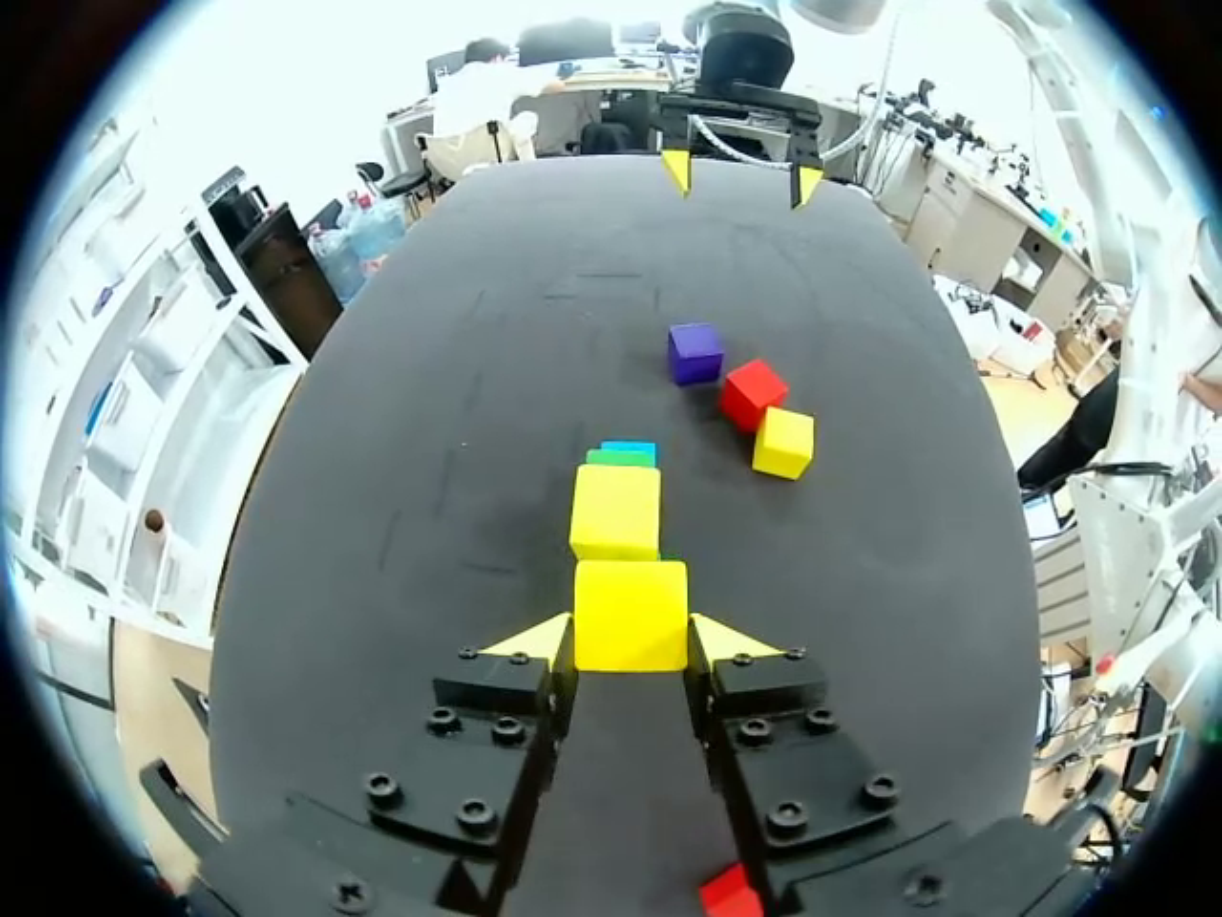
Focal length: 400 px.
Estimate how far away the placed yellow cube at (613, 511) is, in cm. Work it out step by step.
Real size ≈ 3.1 cm
Endpoints: (571, 511), (659, 511)
Size in the image = 659 - 571 = 88 px
Depth = focal length * real size / size in the image = 400 * 3.1 / 88 = 14.1 cm
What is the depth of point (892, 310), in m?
0.326
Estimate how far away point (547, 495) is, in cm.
24.0
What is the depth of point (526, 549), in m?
0.224
